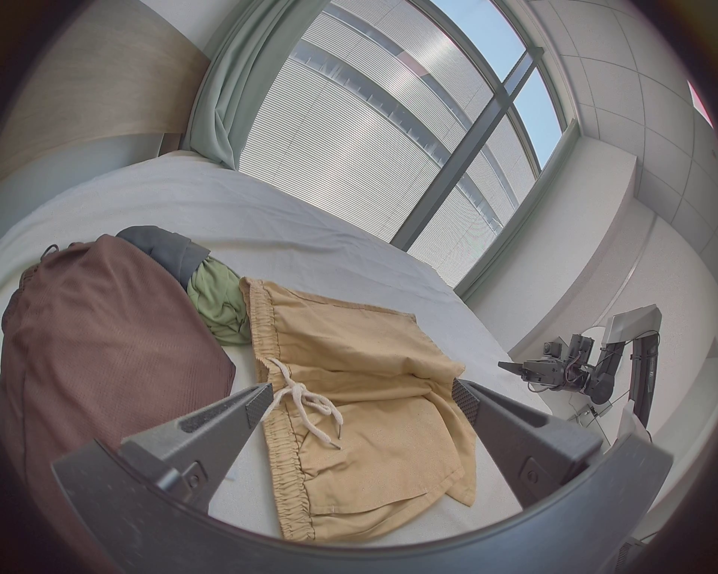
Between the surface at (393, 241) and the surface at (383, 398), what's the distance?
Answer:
145.8 cm
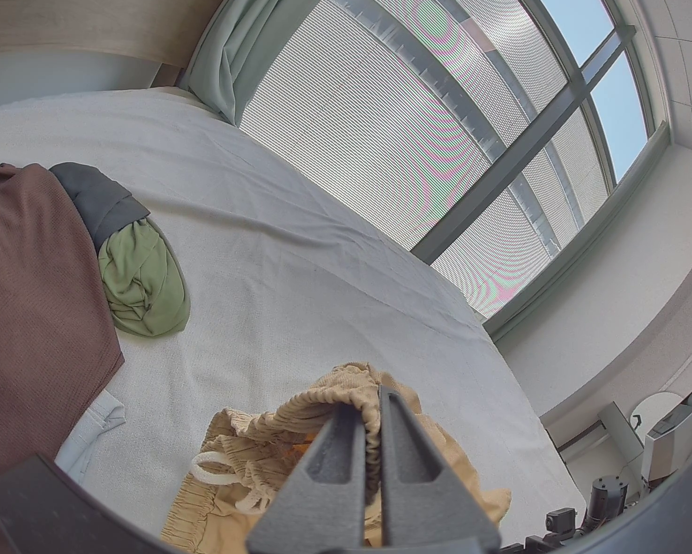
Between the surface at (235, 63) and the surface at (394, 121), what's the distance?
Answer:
76.9 cm
